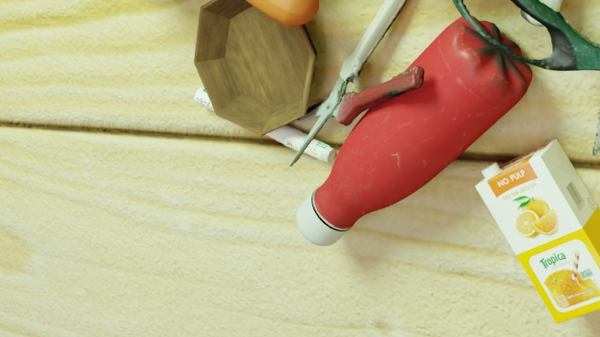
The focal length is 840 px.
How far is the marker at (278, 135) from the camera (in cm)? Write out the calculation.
Edge pixels: (193, 96), (335, 156)
Actual size across the view ≈ 13.6 cm
Size in pixels = √((335 - 193)² + (156 - 96)²) = 154 px
Depth = focal length · actual size / size in pixels = 840 · 13.6 / 154 = 74.2 cm
